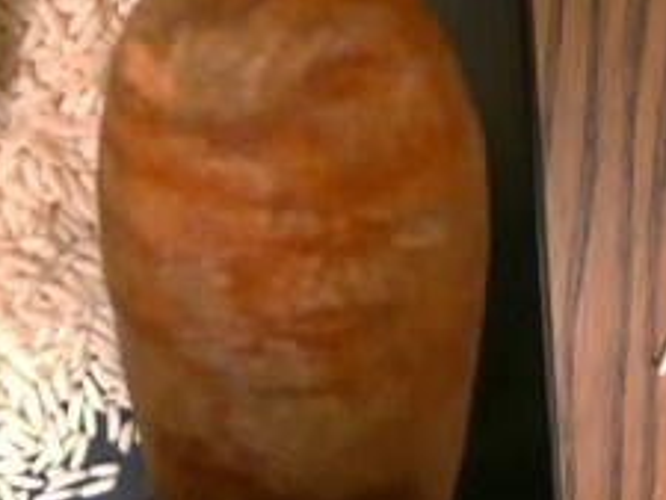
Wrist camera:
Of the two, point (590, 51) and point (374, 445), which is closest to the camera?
point (374, 445)
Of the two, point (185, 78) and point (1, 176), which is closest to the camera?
point (185, 78)
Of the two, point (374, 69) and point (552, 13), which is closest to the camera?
point (374, 69)
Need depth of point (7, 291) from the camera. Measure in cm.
14.5
